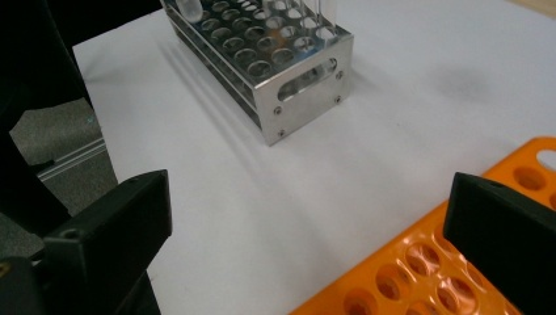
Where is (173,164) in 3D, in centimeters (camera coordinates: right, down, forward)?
(-10.4, 0.7, 28.5)

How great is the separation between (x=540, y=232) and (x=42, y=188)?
0.571 metres

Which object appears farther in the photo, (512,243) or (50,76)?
(50,76)

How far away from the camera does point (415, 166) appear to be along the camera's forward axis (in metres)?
0.246

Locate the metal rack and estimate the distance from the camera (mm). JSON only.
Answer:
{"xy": [295, 72], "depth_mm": 233}

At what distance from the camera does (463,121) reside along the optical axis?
265mm

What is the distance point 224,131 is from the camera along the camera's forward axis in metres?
0.299

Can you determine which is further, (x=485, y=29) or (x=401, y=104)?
(x=485, y=29)

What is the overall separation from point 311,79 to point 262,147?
79 mm

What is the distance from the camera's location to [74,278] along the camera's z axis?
55 millimetres

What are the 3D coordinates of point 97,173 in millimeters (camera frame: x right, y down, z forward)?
(-736, 67, 1157)

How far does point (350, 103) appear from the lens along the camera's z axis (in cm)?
29.7

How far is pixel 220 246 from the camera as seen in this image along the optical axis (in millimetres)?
232

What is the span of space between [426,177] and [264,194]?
5.45 inches

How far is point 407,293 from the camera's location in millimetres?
152

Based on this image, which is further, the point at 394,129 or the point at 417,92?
the point at 417,92

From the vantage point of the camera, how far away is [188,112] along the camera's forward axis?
32.4 centimetres

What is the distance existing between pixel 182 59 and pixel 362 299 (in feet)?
1.161

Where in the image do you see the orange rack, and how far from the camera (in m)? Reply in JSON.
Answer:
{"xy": [421, 276], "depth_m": 0.155}
